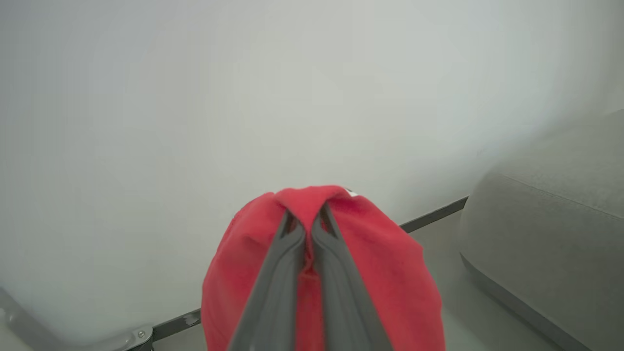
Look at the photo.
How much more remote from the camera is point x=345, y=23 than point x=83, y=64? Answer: 0.13 m
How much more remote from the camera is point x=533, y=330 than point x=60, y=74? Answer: 0.13 m
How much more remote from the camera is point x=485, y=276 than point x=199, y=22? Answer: 0.12 m
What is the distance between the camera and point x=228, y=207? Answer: 0.55 m
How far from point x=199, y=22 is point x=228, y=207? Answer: 0.38 m
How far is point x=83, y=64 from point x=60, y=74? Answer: 0.04 m
